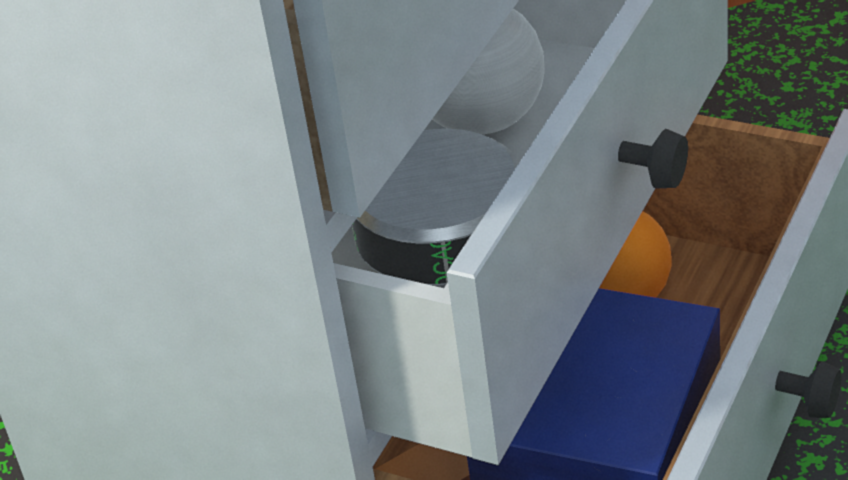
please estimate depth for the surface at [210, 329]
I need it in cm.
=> 76.1
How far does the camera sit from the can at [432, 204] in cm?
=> 85.0
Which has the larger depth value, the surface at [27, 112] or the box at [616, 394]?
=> box at [616, 394]
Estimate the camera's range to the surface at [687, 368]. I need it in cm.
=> 85.1
